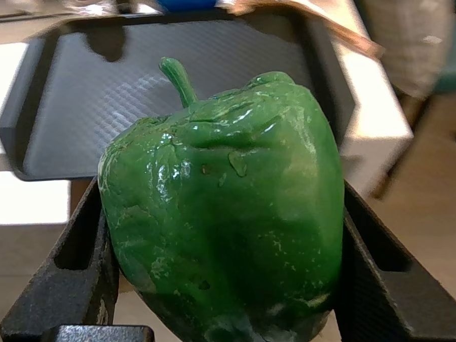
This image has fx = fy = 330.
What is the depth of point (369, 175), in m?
0.446
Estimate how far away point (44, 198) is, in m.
1.360
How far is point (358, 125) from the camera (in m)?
0.391
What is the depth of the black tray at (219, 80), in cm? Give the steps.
Physical size ≈ 42.1 cm
Edges: (2, 108), (339, 65)
Size in pixels = √((339 − 2)² + (108 − 65)²) = 340 px
Distance from the camera = focal length × physical size / size in pixels = 330 × 42.1 / 340 = 40.9 cm
